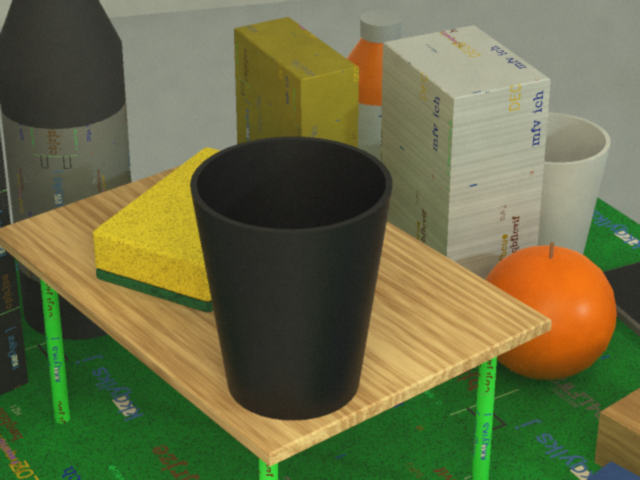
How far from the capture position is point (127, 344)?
2.657ft

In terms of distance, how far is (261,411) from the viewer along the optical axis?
75.0cm

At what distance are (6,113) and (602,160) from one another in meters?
0.385

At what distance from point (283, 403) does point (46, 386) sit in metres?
0.286

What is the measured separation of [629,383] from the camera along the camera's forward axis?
98.9 cm

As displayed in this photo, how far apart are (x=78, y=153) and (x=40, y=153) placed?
2.3 cm

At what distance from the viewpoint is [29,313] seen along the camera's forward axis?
1037 millimetres

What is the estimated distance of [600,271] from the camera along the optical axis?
0.976 meters

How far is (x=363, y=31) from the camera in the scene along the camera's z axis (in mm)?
1136

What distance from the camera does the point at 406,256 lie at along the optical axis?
877mm

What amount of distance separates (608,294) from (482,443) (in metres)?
0.150

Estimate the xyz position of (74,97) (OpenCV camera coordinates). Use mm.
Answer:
(-144, -84, 946)

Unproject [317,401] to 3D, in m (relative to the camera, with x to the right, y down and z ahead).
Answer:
(-0.001, 0.075, 0.745)

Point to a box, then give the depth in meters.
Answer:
(464, 144), 0.968 meters

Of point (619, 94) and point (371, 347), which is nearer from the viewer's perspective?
point (371, 347)

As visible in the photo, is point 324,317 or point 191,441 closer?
point 324,317

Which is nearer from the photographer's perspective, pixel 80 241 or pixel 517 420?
pixel 80 241

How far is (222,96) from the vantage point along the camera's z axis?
11.240 feet
